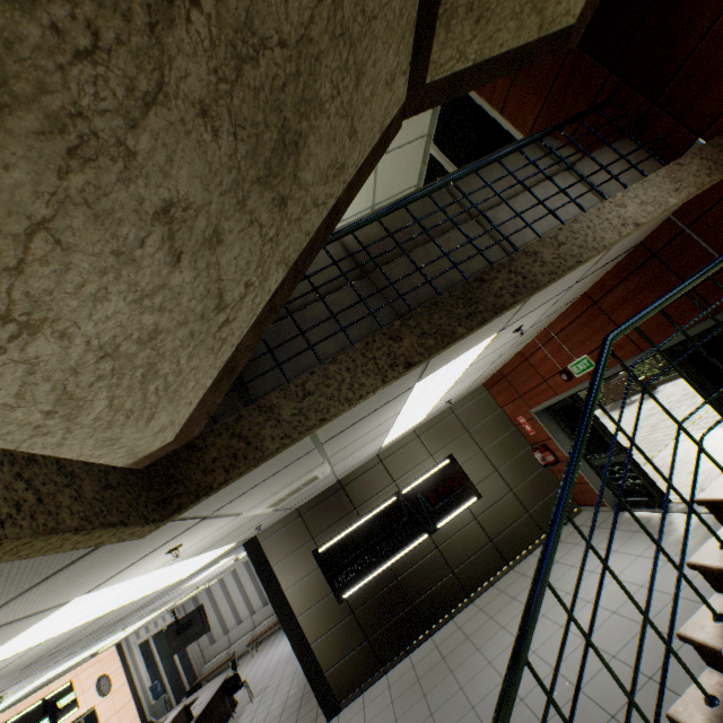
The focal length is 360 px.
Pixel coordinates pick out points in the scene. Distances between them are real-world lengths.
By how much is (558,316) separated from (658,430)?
872 cm

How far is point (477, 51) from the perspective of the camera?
2883 mm

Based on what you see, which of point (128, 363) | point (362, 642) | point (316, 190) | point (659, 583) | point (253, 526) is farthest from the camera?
point (362, 642)

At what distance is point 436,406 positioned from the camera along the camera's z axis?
20.9ft

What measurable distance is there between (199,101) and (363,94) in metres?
1.35

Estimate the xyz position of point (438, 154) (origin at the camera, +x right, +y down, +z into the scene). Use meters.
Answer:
(1.30, -3.47, 6.05)

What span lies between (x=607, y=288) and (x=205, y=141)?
4.89 metres

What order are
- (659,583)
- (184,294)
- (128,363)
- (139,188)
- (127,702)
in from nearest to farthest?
(139,188)
(128,363)
(184,294)
(659,583)
(127,702)

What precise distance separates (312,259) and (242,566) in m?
19.2

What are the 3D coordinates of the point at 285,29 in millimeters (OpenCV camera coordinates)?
(-277, -1204, 1312)

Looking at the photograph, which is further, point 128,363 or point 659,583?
point 659,583

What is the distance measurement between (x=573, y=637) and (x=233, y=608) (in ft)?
56.5

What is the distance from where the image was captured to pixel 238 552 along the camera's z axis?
30.1 ft

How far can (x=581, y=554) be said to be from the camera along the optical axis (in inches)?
238

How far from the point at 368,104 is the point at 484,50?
1.48 metres

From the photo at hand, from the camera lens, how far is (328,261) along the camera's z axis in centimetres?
283

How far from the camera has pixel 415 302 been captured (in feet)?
8.84

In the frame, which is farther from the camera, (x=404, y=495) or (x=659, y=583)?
(x=404, y=495)

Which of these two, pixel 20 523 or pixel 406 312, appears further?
pixel 406 312

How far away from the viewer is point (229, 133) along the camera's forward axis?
1.28m

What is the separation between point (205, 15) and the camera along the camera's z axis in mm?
1008

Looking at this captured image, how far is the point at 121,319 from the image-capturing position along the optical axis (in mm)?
1197

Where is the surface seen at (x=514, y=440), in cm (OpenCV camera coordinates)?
(343, 176, 810)
